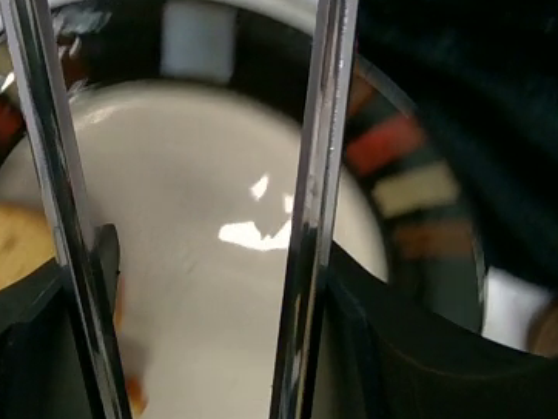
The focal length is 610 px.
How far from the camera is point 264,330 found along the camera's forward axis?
244 mm

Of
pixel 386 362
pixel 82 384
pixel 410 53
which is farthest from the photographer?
pixel 410 53

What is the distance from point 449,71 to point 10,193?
0.535ft

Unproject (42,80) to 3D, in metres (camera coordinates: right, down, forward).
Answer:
(-0.037, -0.020, 0.092)

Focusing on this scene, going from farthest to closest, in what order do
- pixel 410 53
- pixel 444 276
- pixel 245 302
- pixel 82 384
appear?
pixel 245 302 > pixel 444 276 > pixel 410 53 > pixel 82 384

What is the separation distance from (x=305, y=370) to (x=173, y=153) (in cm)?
12.4

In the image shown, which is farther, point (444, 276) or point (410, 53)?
point (444, 276)

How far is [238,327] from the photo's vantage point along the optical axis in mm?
245

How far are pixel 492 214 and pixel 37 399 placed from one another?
0.592 ft

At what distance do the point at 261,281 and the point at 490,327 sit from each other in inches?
3.46

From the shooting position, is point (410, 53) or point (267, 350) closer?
point (410, 53)

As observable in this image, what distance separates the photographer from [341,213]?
8.68 inches

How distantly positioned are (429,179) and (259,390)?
11.3 cm

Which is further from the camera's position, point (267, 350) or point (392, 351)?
point (267, 350)

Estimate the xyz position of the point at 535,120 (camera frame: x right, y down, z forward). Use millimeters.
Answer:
(84, -30, 206)

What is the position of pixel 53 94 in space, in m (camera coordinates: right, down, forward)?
(-0.036, -0.018, 0.094)

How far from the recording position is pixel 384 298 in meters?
0.098

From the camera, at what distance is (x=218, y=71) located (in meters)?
0.198

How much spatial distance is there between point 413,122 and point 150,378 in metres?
0.150

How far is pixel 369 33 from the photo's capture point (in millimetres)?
191

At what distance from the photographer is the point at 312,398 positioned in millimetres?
115

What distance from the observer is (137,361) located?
0.253 metres

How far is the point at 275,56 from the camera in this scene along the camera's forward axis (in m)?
0.191
